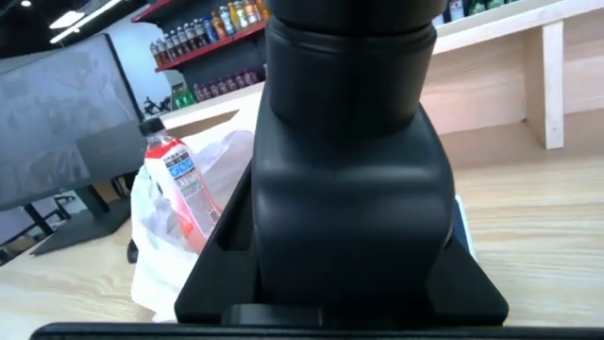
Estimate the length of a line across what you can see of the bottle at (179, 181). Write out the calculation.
Physical span ≈ 5.9 cm
Endpoints: (162, 192), (200, 170)
Apparent span = √((200 − 162)² + (192 − 170)²) = 44 px
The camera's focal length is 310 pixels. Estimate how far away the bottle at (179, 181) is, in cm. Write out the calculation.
Depth = focal length × physical span / apparent span = 310 × 5.9 / 44 = 41.6 cm
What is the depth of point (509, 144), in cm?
46.1
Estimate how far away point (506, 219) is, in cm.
33.8
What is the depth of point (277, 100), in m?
0.065
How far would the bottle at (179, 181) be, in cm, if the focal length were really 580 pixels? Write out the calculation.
Depth = focal length × physical span / apparent span = 580 × 5.9 / 44 = 77.8 cm
